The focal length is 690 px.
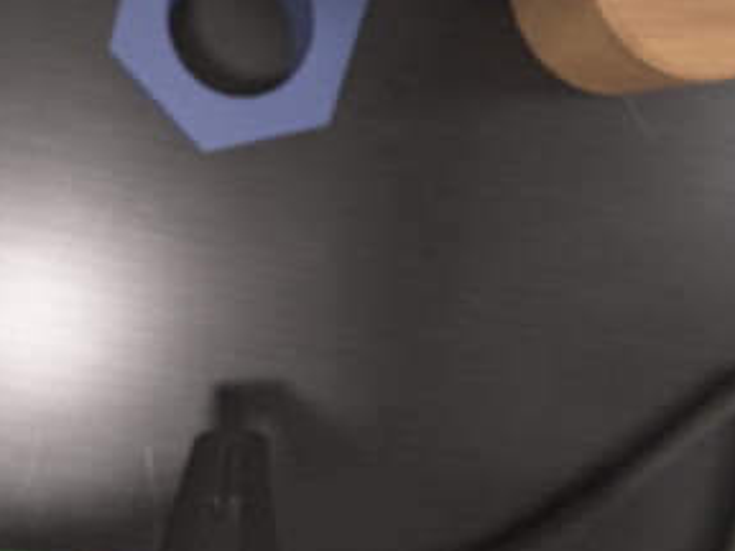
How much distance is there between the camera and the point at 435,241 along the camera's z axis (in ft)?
0.506

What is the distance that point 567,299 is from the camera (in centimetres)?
16.5

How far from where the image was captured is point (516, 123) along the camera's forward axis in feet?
0.508

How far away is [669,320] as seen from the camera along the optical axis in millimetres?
174

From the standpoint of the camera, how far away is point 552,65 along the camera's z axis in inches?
5.96

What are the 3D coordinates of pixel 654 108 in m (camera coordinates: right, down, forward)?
(0.061, -0.035, 0.163)

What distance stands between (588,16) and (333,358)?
8.1cm

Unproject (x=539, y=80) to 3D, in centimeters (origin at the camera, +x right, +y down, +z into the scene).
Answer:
(3.5, -4.0, 15.5)

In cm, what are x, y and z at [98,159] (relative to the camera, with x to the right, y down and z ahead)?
(-5.3, -2.3, 13.2)

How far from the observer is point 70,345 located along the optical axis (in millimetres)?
135

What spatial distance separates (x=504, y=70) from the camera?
15.2 cm

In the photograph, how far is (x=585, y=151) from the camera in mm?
160

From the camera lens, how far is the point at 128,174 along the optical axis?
0.439ft
